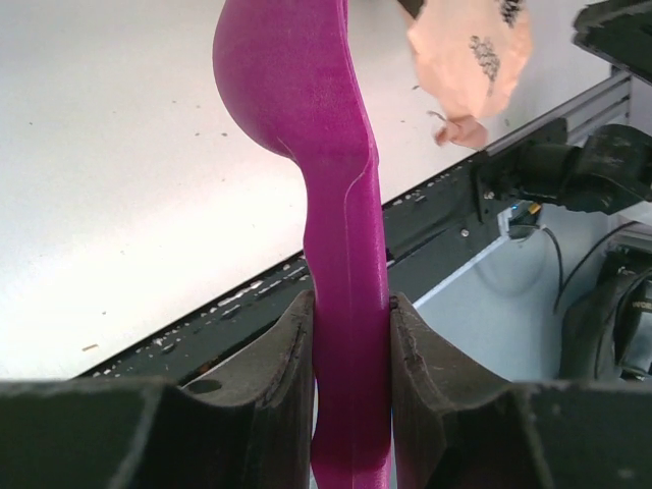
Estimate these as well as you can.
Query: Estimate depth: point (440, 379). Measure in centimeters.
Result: It's about 7.4 centimeters away.
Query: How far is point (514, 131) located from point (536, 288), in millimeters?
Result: My estimate is 255 millimeters.
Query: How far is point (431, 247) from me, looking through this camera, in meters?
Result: 0.473 meters from the camera.
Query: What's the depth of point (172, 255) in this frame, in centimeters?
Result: Somewhere near 31.9 centimeters.
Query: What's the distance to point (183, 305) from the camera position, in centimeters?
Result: Close to 33.2 centimeters.
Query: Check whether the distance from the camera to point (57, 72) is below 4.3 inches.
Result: No.
